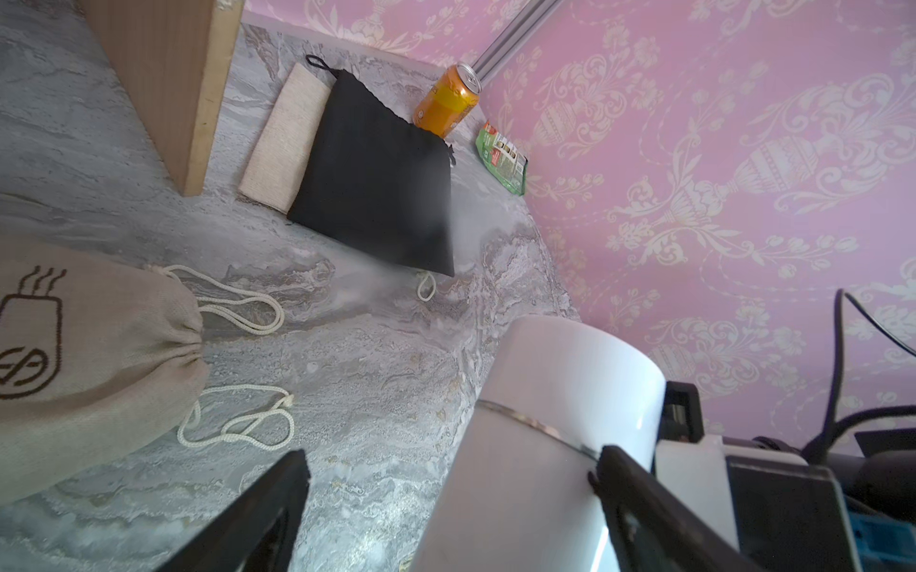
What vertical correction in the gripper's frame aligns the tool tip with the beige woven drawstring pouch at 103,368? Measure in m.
down 0.03 m
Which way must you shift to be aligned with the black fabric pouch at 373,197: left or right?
left
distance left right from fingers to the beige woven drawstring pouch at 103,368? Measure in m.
left 0.20 m
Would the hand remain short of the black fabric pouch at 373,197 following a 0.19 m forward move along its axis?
yep
